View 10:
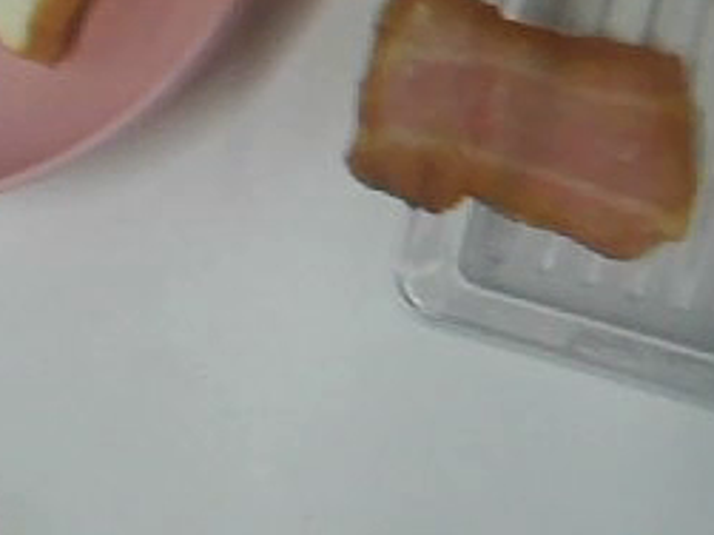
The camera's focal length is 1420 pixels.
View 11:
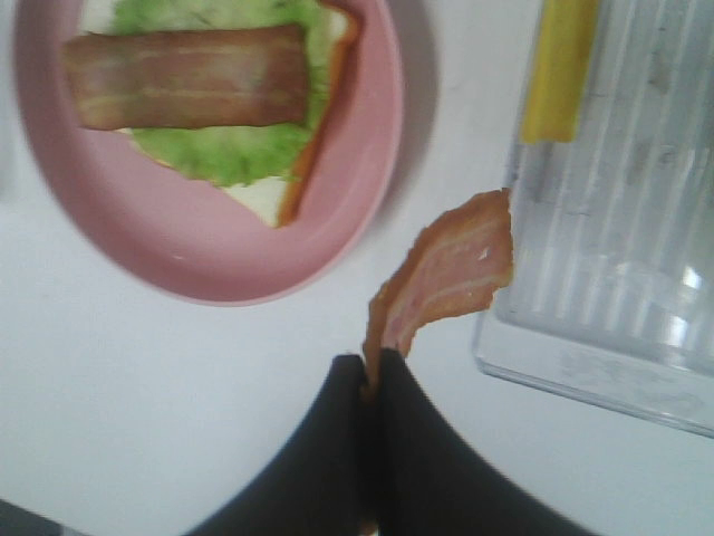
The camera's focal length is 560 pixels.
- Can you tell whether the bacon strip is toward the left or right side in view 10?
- Right
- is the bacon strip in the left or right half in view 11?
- Left
